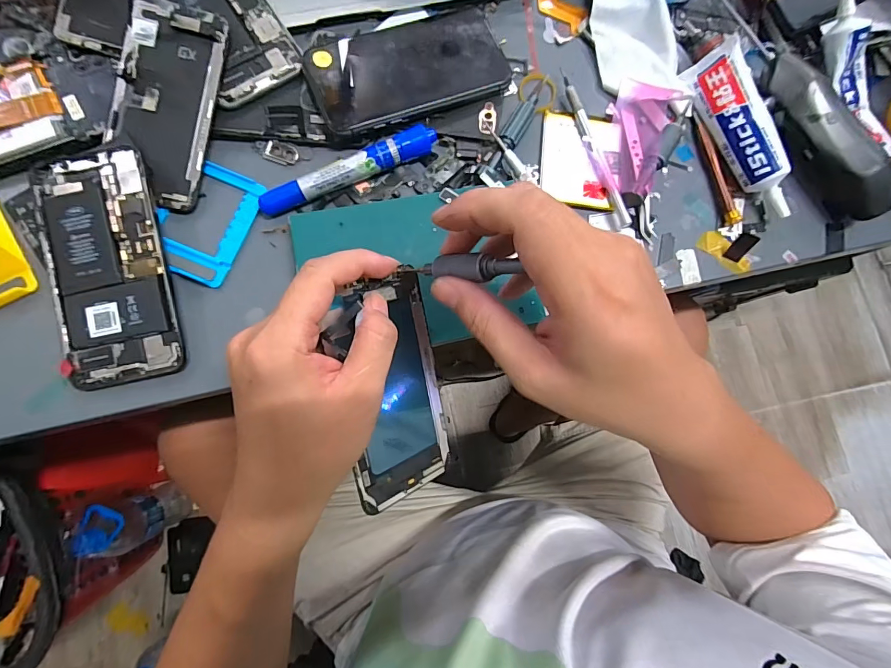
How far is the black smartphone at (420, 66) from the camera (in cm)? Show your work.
Edge pixels: (312, 100), (495, 39)
Actual size across the view ≈ 14.7 cm
Apparent size = √((495 − 312)² + (100 − 39)²) = 193 px
Focal length ≈ 410 px
Distance from the camera = focal length × actual size ÷ apparent size = 410 × 14.7 ÷ 193 = 31.2 cm
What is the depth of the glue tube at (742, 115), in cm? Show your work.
Edge pixels: (712, 50), (783, 218)
Actual size across the view ≈ 14.3 cm
Apparent size = √((783 − 712)² + (218 − 50)²) = 182 px
Distance from the camera = focal length × actual size ÷ apparent size = 410 × 14.3 ÷ 182 = 32.2 cm
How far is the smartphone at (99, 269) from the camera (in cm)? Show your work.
Edge pixels: (82, 157), (129, 383)
Actual size across the view ≈ 15.5 cm
Apparent size = √((129 − 82)² + (383 − 157)²) = 231 px
Distance from the camera = focal length × actual size ÷ apparent size = 410 × 15.5 ÷ 231 = 27.5 cm
